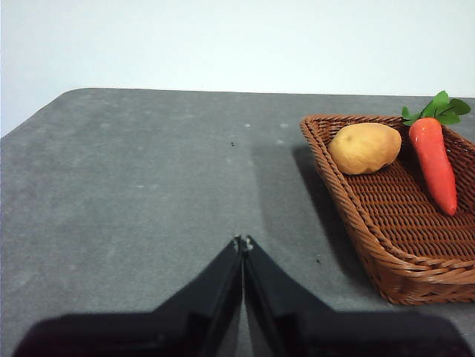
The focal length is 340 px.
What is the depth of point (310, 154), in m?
0.496
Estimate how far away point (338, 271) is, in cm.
29.7
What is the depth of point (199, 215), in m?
0.358
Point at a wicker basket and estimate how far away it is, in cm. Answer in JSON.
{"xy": [376, 212], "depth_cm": 35.5}
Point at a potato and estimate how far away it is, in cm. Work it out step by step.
Position in the image: (361, 148)
Opposite edges: (362, 123), (367, 172)
Span in pixels = sqrt((367 - 362)**2 + (172 - 123)**2) = 49 px
Actual span ~ 6.0 cm
Distance from the camera = focal length * actual span / span in pixels = 340 * 6.0 / 49 = 41.6 cm
